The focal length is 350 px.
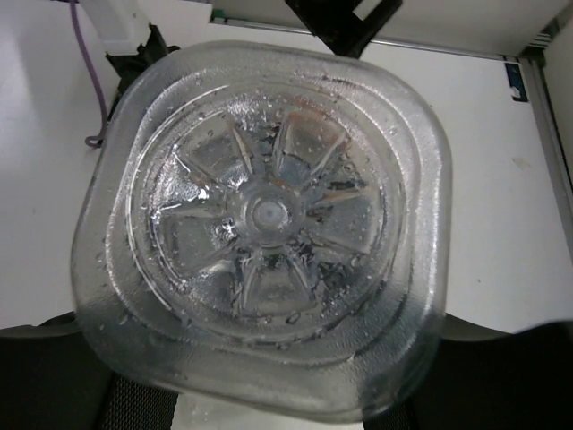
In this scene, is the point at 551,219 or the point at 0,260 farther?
the point at 551,219

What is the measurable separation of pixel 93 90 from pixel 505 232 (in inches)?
30.63

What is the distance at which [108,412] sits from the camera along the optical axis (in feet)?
0.197

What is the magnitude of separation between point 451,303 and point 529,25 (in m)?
0.649

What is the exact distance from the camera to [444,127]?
2.208ft

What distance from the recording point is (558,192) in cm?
63.1

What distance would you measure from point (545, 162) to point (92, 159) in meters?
0.821

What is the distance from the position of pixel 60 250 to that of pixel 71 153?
0.174 meters

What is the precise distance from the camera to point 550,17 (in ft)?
2.403

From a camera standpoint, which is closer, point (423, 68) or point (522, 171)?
point (522, 171)

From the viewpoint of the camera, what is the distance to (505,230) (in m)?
0.592

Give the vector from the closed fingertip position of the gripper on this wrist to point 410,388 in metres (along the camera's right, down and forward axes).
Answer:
(0.024, 0.008, -0.098)

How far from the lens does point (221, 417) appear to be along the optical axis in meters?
0.453

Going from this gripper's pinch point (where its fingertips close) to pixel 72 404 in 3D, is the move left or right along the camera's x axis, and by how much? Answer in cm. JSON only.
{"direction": "left", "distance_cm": 2.5}

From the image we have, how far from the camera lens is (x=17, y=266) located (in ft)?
1.670

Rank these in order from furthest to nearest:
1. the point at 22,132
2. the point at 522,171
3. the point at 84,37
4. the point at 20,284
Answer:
the point at 84,37
the point at 522,171
the point at 22,132
the point at 20,284

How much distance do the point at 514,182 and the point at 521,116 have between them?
0.542ft

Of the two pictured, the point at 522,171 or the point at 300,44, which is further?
the point at 300,44

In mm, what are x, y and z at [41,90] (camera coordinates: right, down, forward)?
(-451, -238, 637)

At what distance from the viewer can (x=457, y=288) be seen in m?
0.546

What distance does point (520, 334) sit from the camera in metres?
0.034

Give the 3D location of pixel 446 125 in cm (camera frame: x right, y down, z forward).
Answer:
(30.9, -18.3, 67.4)

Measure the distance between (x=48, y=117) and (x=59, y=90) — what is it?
0.064 metres

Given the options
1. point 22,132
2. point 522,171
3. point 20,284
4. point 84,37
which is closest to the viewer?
point 20,284

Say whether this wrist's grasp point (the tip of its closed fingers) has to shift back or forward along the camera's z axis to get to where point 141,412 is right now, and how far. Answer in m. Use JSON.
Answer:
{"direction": "back", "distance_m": 0.078}

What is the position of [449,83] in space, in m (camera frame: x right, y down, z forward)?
(0.338, -0.283, 0.720)

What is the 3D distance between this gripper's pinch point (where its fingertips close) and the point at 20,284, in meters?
0.521
